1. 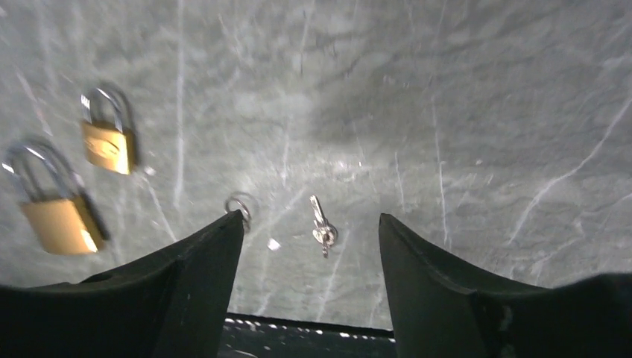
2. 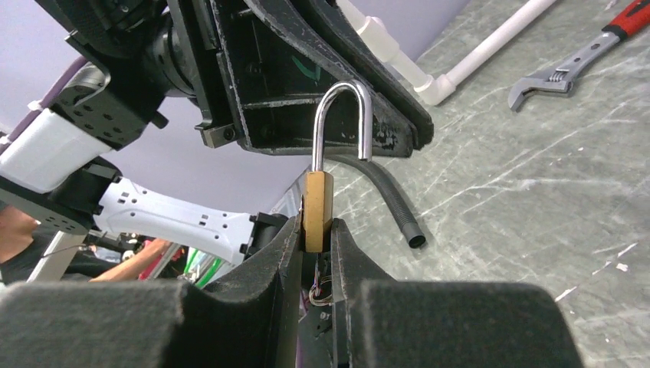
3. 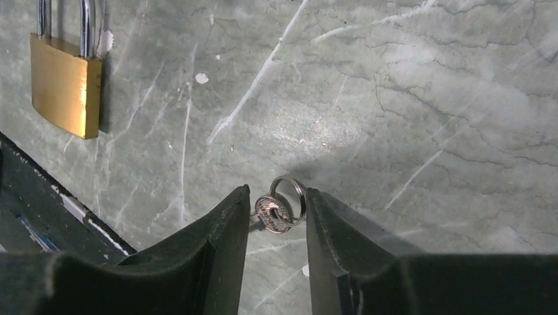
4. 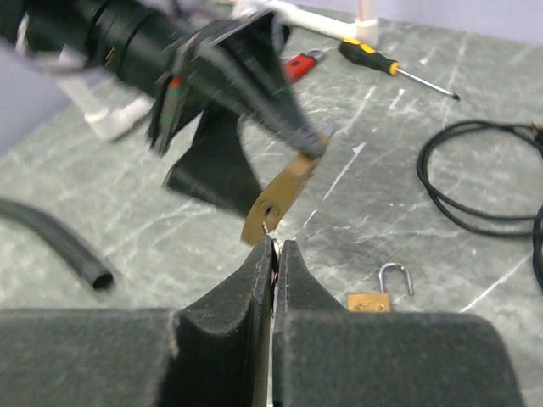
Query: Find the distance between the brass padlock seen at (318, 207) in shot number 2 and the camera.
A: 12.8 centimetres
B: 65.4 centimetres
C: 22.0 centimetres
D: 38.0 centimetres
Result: A
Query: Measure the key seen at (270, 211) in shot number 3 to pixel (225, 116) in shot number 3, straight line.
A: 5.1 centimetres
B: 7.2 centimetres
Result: A
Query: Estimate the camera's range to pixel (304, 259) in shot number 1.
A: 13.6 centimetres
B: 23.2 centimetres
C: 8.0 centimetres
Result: B
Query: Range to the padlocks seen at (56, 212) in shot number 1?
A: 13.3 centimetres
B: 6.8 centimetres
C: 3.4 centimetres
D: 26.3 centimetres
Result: D
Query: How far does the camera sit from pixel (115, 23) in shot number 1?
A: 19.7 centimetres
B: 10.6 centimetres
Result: A
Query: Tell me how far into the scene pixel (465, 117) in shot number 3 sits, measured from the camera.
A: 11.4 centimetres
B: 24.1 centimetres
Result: A
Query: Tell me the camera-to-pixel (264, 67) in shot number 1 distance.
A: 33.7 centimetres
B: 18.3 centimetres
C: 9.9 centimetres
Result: B
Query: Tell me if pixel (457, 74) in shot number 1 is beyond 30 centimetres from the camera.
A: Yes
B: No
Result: B
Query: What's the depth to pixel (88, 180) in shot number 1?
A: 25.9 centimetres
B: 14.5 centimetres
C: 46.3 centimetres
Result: A
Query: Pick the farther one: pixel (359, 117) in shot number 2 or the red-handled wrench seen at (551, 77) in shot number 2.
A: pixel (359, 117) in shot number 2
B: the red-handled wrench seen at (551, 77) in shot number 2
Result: B
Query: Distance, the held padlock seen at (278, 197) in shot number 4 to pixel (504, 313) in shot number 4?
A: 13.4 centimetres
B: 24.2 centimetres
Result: B
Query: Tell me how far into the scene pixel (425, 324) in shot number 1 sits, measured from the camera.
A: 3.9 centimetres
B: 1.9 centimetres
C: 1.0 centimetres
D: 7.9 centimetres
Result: D
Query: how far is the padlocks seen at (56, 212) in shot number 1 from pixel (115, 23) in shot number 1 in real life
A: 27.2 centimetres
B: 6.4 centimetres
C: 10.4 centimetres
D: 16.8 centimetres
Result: D
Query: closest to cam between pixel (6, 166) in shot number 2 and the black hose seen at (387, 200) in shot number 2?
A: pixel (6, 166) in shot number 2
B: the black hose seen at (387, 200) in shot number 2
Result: A
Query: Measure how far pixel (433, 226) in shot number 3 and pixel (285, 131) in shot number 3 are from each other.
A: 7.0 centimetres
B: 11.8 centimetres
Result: A
